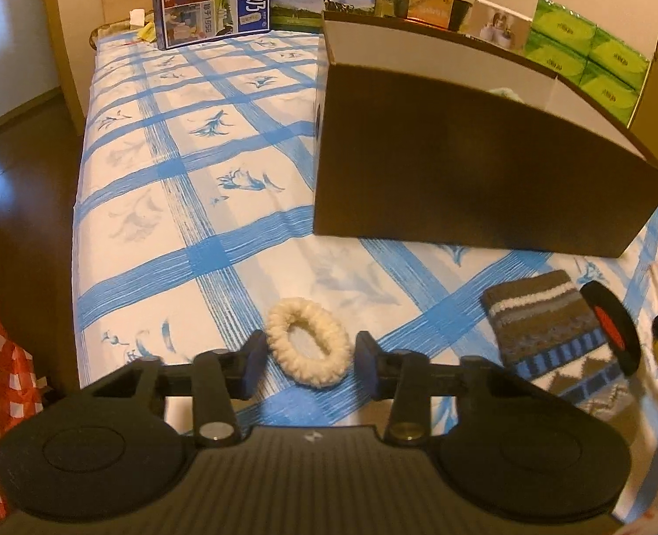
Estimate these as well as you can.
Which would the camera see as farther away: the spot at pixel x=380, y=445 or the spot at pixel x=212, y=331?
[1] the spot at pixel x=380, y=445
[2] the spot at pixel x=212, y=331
[2]

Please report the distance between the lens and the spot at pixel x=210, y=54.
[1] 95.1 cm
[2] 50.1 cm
[2]

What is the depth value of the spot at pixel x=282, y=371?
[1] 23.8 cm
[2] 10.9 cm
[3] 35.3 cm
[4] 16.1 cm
[4]

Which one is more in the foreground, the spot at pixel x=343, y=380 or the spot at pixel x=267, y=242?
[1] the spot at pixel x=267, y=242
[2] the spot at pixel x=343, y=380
[2]

